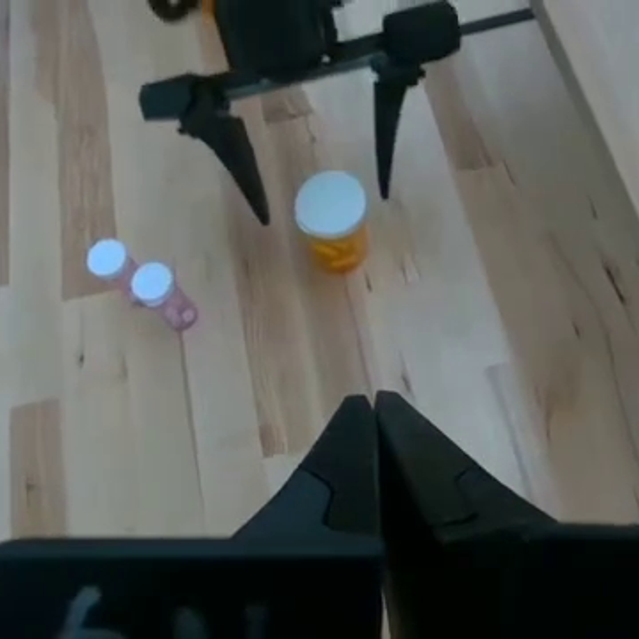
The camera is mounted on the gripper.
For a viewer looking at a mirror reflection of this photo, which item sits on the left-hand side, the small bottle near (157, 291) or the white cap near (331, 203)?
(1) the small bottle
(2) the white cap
(2) the white cap
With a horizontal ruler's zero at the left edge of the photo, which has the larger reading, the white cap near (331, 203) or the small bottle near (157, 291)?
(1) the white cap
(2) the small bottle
(1) the white cap
